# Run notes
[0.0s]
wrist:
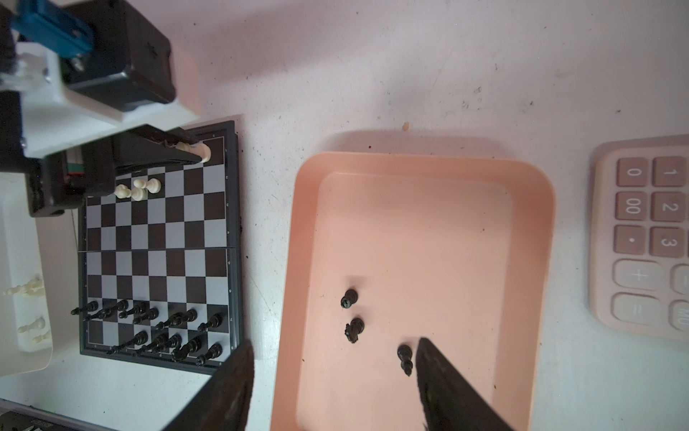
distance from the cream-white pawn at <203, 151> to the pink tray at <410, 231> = 0.210 m
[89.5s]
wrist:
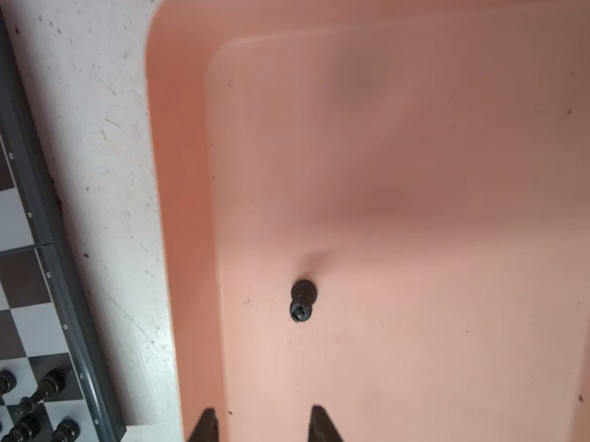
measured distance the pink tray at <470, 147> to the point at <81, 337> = 0.202 m
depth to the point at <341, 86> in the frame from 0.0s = 0.241 m
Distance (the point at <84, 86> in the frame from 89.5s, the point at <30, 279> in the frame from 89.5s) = 0.097 m
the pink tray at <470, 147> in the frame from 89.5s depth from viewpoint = 0.149 m
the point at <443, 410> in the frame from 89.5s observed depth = 0.170 m
